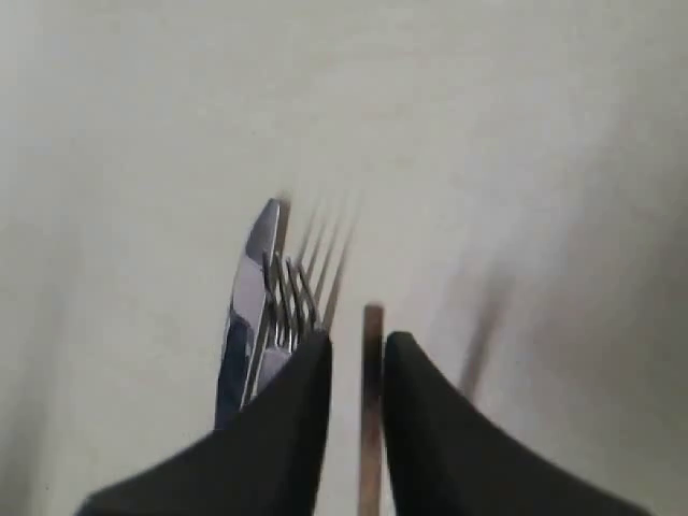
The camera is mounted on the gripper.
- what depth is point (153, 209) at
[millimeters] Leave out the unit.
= 235
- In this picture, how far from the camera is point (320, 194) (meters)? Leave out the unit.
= 0.196
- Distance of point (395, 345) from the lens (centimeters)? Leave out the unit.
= 11.2
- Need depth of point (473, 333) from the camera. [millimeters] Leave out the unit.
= 172
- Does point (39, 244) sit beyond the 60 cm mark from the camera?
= no
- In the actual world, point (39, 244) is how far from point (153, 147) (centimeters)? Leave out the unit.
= 9.3
